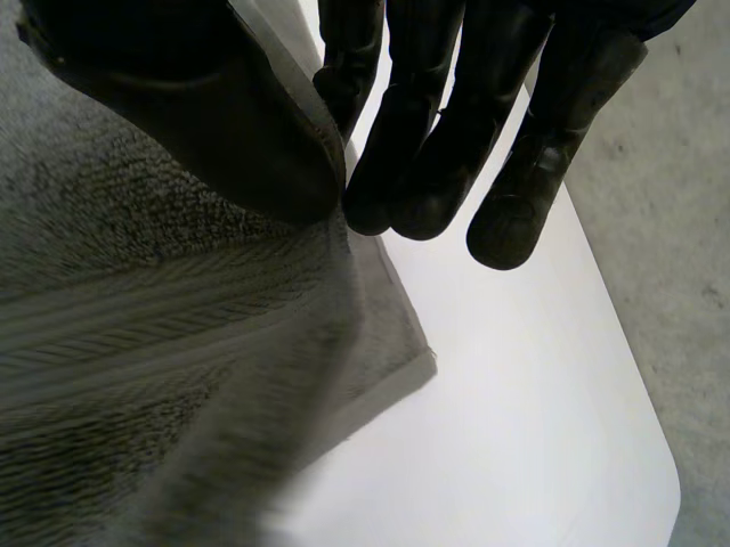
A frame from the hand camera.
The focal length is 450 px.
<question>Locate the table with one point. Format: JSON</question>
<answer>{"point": [513, 446]}</answer>
